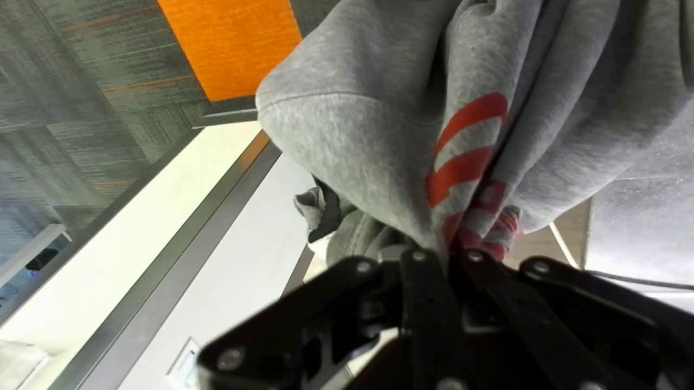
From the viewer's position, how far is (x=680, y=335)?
0.302ft

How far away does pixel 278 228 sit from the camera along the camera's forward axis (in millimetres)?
1526

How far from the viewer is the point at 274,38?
1.546m

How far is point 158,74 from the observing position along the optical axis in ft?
5.904

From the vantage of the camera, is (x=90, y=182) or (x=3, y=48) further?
(x=90, y=182)

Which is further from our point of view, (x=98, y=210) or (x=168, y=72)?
(x=98, y=210)

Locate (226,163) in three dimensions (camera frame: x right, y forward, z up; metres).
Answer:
(-0.455, 1.474, 0.123)

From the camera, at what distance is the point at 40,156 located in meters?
2.450

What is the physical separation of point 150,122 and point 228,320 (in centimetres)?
125.3

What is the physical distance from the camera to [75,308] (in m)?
1.041

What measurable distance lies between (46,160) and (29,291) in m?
1.643

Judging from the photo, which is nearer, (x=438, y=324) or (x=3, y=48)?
(x=438, y=324)

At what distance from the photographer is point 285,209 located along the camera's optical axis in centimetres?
158.5

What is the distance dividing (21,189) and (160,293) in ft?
8.202

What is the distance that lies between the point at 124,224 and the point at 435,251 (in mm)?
1426

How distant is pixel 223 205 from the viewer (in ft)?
4.137

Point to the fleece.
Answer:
(380, 141)

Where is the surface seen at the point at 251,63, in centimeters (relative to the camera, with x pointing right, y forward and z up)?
(-40.3, 164.0, 54.8)
